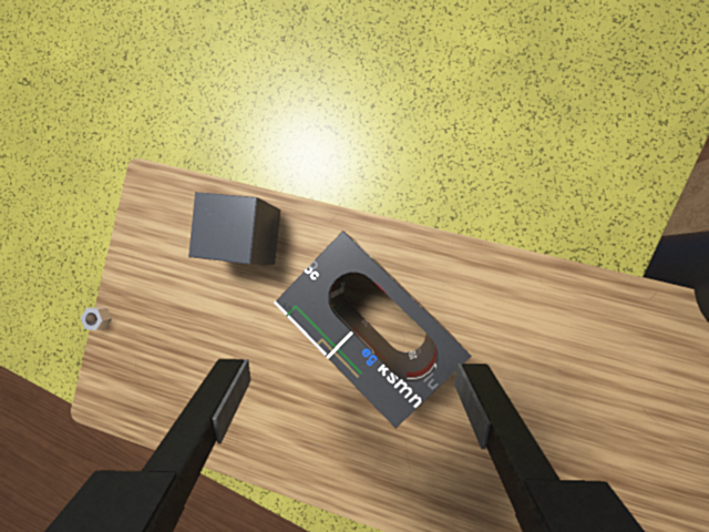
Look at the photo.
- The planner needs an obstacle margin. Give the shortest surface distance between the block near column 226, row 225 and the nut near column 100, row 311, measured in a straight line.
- 12.3 cm
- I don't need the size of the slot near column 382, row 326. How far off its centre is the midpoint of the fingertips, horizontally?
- 1.6 cm
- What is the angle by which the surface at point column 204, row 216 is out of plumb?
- 90 degrees
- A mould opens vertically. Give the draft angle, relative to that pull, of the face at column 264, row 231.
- 0 degrees
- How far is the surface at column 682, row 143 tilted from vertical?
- 90 degrees
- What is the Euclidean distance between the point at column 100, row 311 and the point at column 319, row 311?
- 22.4 cm
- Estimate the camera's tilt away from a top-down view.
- 7 degrees
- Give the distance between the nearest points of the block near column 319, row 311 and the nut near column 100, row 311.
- 18.4 cm
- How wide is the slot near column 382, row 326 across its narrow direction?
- 3.3 cm
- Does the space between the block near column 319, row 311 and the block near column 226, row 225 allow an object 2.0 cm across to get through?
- Yes
